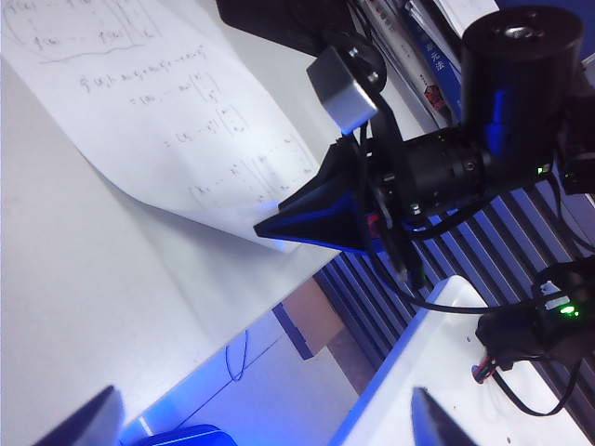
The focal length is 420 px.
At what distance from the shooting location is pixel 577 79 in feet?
0.77

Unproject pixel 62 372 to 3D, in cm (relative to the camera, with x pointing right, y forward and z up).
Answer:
(-13.5, 23.6, -8.2)

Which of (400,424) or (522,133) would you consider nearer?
(522,133)

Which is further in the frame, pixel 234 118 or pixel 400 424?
pixel 234 118

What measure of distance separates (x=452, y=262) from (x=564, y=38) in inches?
35.95

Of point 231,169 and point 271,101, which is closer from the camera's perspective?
point 231,169

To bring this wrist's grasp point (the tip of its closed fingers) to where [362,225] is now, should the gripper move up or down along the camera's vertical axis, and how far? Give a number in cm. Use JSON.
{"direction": "up", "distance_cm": 3.7}

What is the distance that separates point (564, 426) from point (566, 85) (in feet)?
1.58

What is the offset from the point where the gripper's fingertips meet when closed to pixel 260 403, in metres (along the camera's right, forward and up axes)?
(-0.110, 1.035, -0.441)

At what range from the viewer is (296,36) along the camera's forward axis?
535 mm

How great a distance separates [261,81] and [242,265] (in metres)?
0.22

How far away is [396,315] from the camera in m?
1.22

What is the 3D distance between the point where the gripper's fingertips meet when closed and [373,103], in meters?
0.19

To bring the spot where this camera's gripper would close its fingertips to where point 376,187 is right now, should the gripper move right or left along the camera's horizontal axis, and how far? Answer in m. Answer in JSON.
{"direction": "right", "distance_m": 0.054}

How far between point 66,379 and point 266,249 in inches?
6.77

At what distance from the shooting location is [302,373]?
124.3 cm

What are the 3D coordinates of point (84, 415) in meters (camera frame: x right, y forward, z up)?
(-0.043, 0.082, -0.037)

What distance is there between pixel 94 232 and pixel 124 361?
0.09 m

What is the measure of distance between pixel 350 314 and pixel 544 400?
0.82 meters

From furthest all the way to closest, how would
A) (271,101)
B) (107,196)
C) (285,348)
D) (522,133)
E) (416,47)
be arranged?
(285,348), (416,47), (271,101), (107,196), (522,133)

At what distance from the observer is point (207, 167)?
0.36 m

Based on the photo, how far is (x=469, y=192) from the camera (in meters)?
0.28

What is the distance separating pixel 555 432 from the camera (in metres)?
0.51

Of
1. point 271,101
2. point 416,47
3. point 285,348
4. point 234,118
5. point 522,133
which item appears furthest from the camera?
point 285,348

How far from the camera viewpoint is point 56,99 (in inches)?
11.90

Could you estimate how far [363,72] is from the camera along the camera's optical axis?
0.805 feet

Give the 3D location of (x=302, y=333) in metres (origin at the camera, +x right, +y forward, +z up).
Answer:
(-0.008, 1.234, -0.319)
